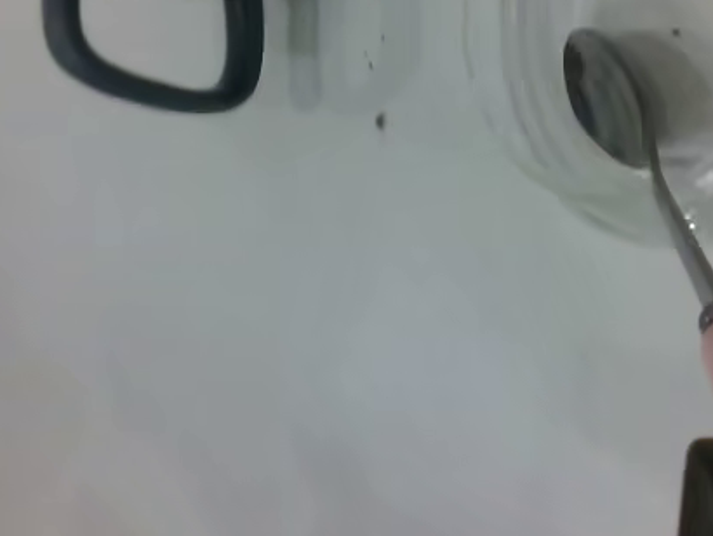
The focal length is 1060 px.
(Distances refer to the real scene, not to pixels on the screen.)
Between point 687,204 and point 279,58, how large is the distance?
0.498 feet

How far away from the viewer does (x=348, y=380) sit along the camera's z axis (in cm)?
30.4

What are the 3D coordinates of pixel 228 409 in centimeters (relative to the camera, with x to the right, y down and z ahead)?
(-4.3, 4.8, 36.0)

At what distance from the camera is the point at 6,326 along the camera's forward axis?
0.532m

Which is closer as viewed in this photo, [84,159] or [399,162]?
[399,162]

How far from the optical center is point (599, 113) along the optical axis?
208 mm

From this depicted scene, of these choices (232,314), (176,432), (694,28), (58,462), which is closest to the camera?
(694,28)

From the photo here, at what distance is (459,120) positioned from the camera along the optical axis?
0.844ft

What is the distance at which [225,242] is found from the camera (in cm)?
35.4

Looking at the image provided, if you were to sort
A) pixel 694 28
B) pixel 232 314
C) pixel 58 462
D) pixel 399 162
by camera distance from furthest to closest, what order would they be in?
pixel 58 462
pixel 232 314
pixel 399 162
pixel 694 28

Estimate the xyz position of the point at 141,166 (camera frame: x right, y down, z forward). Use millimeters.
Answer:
(-81, -38, 399)

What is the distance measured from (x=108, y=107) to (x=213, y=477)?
0.152 meters

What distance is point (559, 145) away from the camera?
0.761ft

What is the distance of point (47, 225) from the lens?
0.480 meters

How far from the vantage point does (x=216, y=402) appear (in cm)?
36.7

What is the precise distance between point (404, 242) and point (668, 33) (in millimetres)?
96

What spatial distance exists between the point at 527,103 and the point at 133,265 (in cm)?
21.6

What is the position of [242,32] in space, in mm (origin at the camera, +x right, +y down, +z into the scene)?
(-31, -65, 289)

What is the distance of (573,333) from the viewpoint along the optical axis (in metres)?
0.235

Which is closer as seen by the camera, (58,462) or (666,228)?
(666,228)

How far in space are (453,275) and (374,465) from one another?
6.5cm

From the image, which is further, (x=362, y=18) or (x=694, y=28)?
(x=362, y=18)

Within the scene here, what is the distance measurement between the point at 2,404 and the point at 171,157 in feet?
0.742
